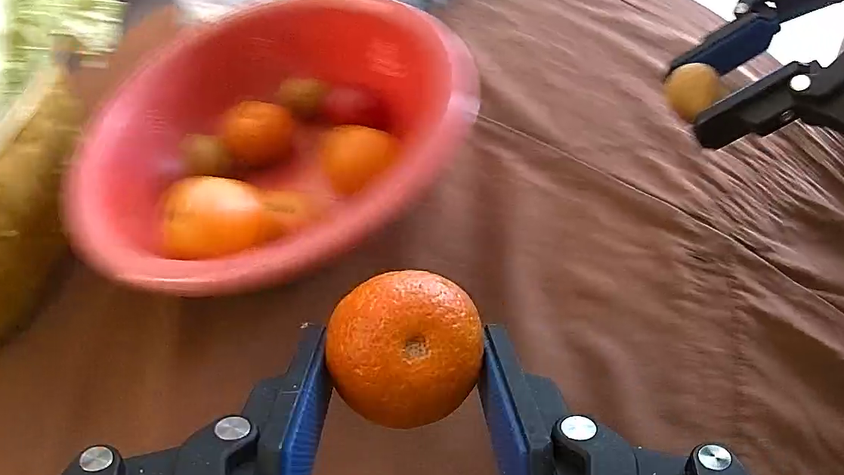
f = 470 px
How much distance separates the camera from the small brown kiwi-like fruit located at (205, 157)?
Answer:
23.3 centimeters
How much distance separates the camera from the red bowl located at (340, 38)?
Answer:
25.4 centimeters
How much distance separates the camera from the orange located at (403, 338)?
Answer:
9.5 centimeters
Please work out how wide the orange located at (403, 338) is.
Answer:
3.5 centimeters
